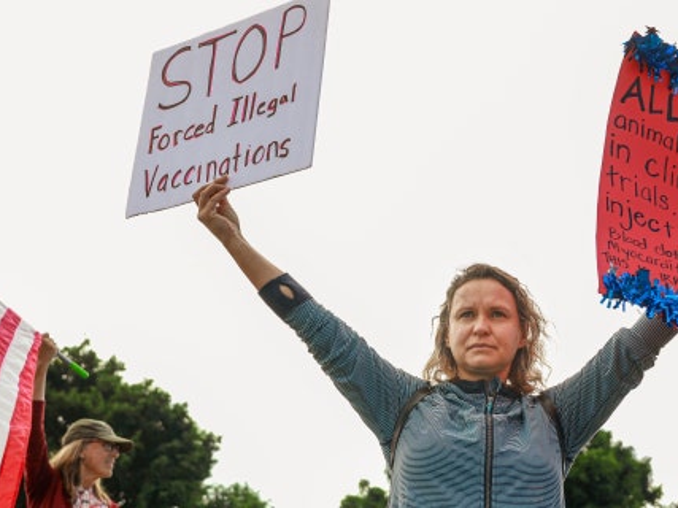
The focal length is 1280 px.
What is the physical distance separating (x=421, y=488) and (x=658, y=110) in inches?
54.4

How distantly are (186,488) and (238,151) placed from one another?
79.2ft

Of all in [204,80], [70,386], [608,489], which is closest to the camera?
[204,80]

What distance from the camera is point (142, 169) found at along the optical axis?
4.07 meters

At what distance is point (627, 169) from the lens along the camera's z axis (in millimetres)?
3408

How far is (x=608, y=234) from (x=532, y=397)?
496mm

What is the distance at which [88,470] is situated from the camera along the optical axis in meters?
5.94

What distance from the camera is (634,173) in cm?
342

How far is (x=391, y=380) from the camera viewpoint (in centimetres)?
300

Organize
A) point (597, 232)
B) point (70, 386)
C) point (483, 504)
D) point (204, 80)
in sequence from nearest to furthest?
point (483, 504) < point (597, 232) < point (204, 80) < point (70, 386)

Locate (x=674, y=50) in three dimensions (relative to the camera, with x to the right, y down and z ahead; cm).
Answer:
(93, -57, 357)

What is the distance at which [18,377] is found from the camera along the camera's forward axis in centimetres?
582

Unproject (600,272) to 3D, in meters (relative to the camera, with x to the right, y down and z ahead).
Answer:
(0.63, 0.04, 3.08)

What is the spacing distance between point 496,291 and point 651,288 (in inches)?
14.6

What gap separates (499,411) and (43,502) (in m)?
3.40

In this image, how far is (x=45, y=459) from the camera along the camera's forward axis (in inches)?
232

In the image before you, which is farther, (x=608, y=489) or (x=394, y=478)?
(x=608, y=489)

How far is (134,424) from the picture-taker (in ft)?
92.1

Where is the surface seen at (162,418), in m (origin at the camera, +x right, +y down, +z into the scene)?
(-3.95, 3.68, 28.66)

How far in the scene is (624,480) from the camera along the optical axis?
36192mm

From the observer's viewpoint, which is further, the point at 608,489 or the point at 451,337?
the point at 608,489

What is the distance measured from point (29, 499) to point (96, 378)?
2370cm

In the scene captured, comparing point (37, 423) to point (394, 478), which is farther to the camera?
point (37, 423)
